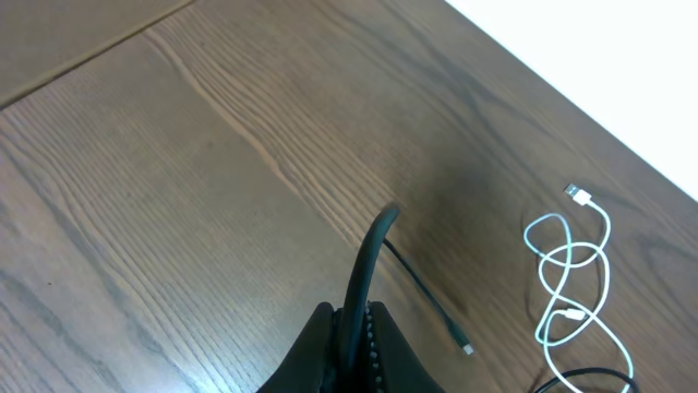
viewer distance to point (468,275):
0.373 m
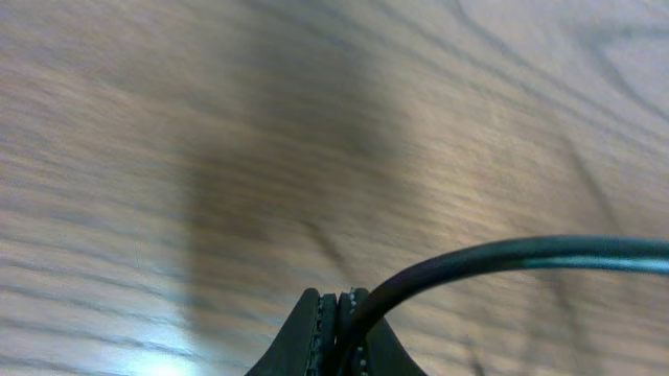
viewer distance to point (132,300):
0.128 m
